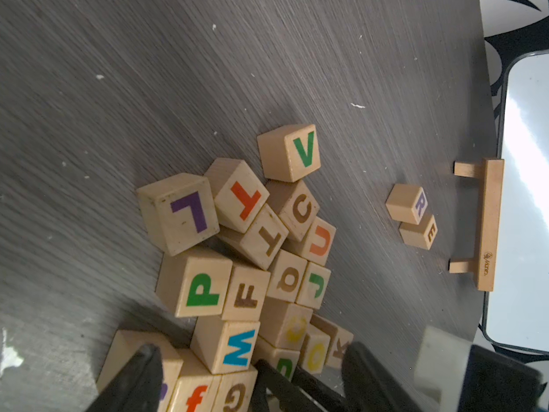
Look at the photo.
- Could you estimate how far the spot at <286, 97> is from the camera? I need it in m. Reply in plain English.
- I'd say 0.219 m.
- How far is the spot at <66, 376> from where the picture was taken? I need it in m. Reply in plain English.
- I'd estimate 0.139 m.
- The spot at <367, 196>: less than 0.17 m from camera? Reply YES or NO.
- NO
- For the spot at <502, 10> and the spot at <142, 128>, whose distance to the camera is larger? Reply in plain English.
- The spot at <502, 10>, it's more distant.
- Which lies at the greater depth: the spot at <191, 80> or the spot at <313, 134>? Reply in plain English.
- Probably the spot at <313, 134>.
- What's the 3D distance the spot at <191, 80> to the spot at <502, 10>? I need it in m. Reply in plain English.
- The distance is about 0.578 m.
